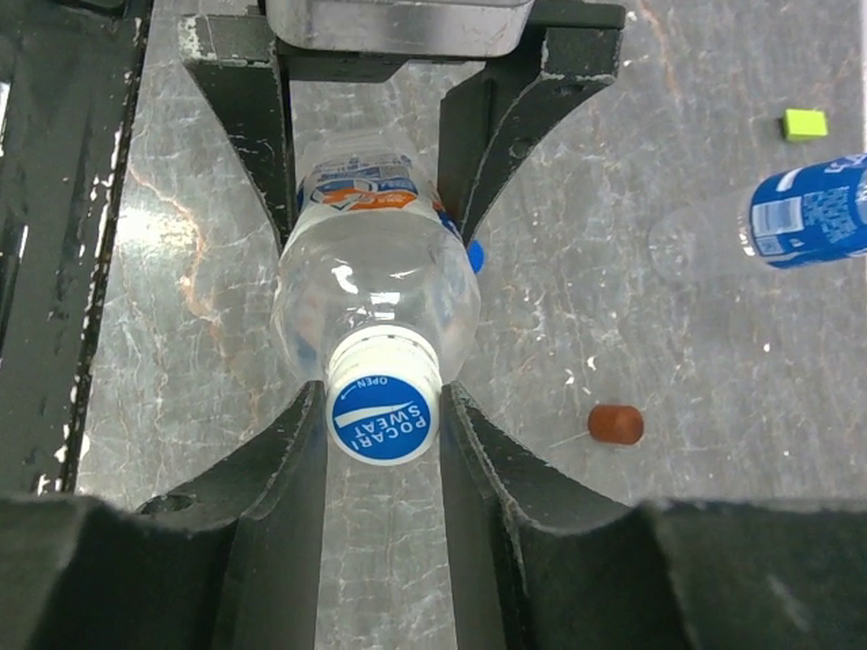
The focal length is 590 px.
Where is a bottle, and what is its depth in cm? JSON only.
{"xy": [375, 297], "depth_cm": 17.2}
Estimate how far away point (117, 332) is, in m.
0.34
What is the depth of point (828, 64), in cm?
61.0
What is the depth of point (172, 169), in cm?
35.9
